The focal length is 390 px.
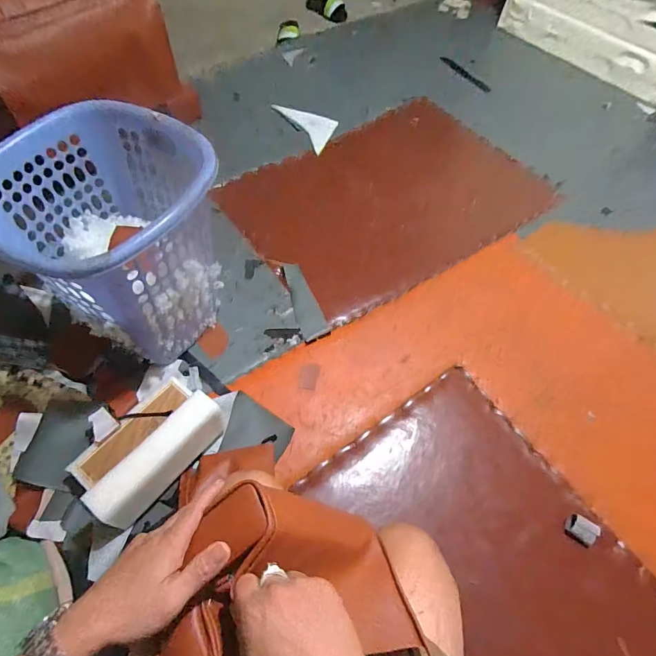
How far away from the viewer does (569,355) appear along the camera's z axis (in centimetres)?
104.3

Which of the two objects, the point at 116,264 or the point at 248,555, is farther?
the point at 116,264

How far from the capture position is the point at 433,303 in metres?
1.094

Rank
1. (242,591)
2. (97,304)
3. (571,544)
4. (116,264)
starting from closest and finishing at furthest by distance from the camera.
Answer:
(242,591)
(116,264)
(97,304)
(571,544)

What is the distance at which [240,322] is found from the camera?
102.8cm

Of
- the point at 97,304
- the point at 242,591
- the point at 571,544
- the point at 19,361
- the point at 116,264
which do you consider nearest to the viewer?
the point at 242,591

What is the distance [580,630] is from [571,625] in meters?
0.017

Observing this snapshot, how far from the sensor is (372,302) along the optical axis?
1.103 metres

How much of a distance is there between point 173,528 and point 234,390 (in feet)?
1.811

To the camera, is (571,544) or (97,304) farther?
(571,544)

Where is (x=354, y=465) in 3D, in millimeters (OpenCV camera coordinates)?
(53, 307, 853)

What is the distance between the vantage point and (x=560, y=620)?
2.298 ft

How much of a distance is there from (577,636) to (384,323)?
0.707m

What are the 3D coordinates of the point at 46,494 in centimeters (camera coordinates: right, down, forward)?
(-56.9, 33.8, 71.6)

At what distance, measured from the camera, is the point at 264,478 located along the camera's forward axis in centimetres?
63.4

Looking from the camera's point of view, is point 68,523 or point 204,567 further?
point 68,523

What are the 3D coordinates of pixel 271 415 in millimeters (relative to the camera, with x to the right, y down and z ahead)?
(-133, 204, 880)

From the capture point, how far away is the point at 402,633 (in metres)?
0.428

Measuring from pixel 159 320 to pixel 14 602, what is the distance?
52.2 centimetres

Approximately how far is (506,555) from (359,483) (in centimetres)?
29.9

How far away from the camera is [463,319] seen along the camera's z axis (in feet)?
3.551

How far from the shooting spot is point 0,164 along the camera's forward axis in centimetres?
69.5

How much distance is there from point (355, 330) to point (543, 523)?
56.5cm
